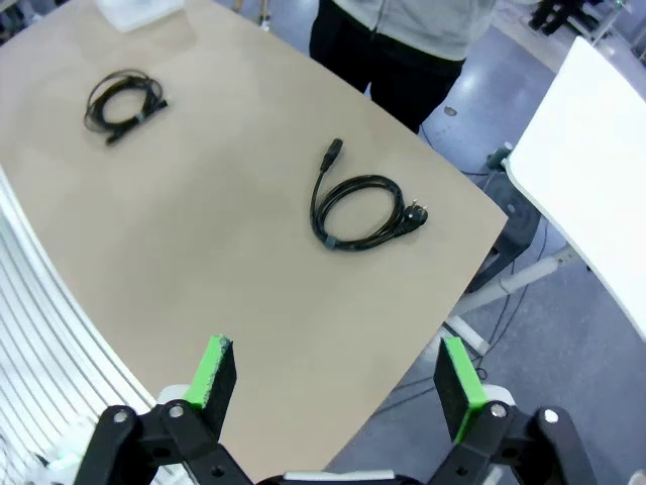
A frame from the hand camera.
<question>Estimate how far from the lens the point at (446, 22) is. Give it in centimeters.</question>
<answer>60.1</answer>
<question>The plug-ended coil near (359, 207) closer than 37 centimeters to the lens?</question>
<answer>No</answer>
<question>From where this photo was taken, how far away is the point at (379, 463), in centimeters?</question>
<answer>123.9</answer>
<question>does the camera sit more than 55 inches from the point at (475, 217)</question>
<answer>No</answer>
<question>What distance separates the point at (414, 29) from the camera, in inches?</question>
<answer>25.8</answer>
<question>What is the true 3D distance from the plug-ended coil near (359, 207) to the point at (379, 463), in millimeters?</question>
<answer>1128</answer>
